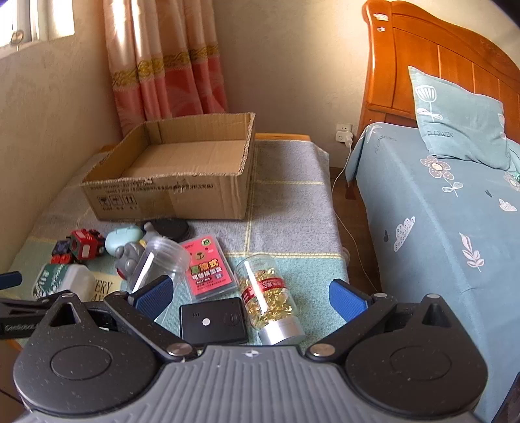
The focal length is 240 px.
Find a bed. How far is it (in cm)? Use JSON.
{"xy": [439, 211], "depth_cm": 50.3}
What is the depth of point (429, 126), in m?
0.742
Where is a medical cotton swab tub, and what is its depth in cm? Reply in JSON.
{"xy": [62, 280], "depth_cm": 21.7}
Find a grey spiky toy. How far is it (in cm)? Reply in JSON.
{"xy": [128, 259], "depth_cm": 24.9}
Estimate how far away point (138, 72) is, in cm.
51.1
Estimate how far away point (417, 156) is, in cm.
70.5
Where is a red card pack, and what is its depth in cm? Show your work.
Pixel: (208, 270)
Opposite edges: (186, 273), (225, 259)
Apparent size = √((225 - 186)² + (273 - 259)²) = 41 px
Real size ≈ 4.9 cm
Depth = focal length × real size / apparent size = 240 × 4.9 / 41 = 28.7 cm
